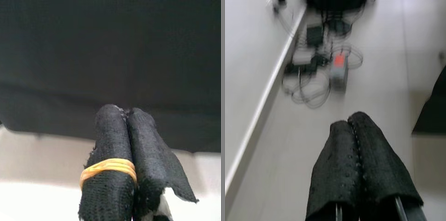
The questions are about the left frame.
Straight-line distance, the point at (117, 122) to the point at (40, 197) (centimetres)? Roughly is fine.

70

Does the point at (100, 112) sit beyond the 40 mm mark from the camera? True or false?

true

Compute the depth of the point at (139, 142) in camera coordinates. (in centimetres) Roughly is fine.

7

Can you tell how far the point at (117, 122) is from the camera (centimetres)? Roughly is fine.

7

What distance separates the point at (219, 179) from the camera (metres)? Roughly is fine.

0.84

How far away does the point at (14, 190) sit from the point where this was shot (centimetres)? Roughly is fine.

65

